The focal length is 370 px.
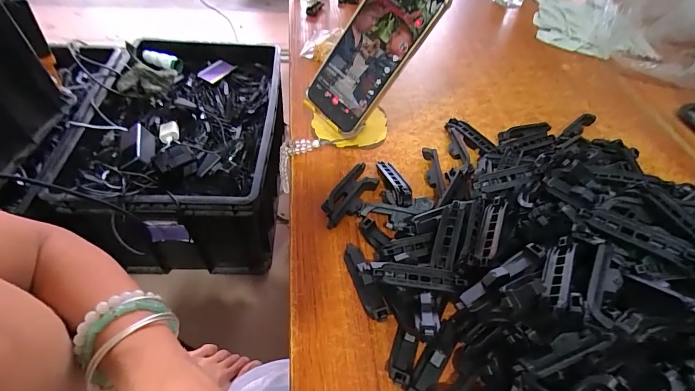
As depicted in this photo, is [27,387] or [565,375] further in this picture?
[565,375]

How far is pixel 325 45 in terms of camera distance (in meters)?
0.53

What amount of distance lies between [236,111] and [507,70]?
67.9 cm

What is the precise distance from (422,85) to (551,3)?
39.1 cm

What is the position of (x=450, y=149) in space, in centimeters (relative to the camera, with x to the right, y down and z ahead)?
(12.1, -5.4, 43.2)

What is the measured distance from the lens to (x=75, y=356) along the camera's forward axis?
0.24 m

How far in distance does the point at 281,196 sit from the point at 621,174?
884 millimetres

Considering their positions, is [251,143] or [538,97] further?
[251,143]

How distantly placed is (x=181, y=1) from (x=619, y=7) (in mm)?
1901

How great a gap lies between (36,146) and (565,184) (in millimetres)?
952

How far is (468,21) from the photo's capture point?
70.0 cm

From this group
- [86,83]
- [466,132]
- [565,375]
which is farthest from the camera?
[86,83]

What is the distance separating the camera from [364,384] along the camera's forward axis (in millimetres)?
272

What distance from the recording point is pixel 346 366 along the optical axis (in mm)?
280

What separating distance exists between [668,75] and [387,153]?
47.1 centimetres

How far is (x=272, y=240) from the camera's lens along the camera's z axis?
1.01 metres

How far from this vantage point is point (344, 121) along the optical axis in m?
0.40

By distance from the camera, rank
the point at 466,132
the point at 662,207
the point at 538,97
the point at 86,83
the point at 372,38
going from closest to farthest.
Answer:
the point at 662,207 → the point at 372,38 → the point at 466,132 → the point at 538,97 → the point at 86,83

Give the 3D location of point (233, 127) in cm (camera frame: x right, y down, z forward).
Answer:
(-28.8, -17.2, 93.1)

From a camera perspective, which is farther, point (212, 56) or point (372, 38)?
point (212, 56)

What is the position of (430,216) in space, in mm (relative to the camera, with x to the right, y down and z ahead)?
(76, 19, 335)

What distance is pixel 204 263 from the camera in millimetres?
921

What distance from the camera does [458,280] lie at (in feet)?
0.95
